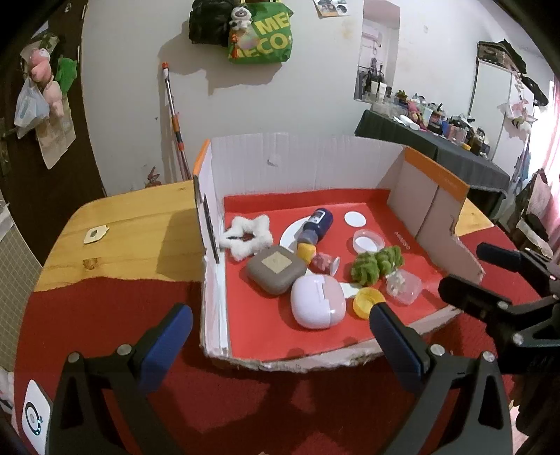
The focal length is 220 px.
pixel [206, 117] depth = 103.6 cm.
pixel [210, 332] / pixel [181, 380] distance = 6.0 cm.
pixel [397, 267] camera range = 20.9 cm.
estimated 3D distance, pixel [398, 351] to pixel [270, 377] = 10.9 cm.
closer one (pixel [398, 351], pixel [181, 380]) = Pixel [398, 351].
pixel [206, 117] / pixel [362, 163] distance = 111.5 cm.
